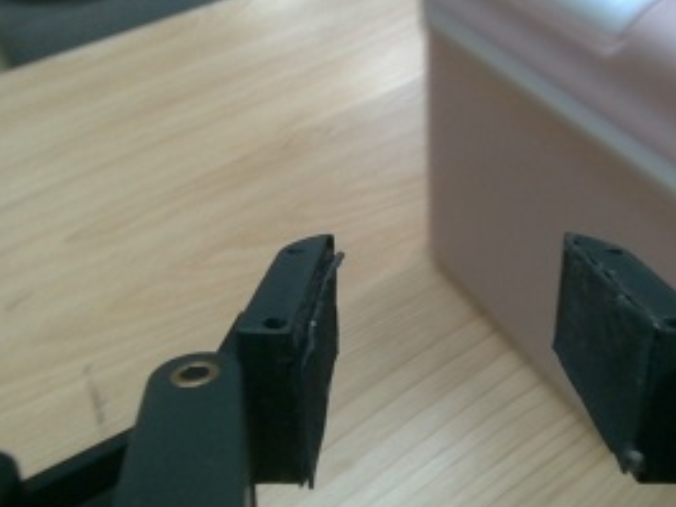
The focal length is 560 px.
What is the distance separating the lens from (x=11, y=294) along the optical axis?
0.282 metres

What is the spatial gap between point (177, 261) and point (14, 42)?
1.617 meters

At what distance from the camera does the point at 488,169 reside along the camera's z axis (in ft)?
0.596

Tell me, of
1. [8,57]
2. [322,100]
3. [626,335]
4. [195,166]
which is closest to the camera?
[626,335]

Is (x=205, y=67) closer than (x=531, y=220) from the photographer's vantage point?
No

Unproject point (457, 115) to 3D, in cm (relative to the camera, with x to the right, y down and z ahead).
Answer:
(4.0, -4.6, 18.2)

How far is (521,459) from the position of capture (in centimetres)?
20.4

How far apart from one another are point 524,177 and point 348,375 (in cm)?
11.4

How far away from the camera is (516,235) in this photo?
188mm

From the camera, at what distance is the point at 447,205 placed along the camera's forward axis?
0.730ft

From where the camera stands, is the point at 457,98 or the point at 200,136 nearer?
the point at 457,98

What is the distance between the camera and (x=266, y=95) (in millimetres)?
360

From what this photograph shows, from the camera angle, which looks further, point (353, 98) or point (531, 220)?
point (353, 98)

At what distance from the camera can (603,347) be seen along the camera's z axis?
8.2cm

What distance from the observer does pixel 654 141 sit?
11.9cm

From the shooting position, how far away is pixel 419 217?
11.16 inches

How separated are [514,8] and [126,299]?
21.5cm

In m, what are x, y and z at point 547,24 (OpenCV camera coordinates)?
(0.052, -0.057, 0.132)

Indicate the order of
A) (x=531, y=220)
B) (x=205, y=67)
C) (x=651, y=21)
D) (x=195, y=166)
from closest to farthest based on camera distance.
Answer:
(x=651, y=21), (x=531, y=220), (x=195, y=166), (x=205, y=67)

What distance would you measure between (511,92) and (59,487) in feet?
0.446

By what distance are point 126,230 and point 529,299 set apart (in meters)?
0.208

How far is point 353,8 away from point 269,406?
401 millimetres

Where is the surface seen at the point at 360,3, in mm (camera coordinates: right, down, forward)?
(19, -193, 424)
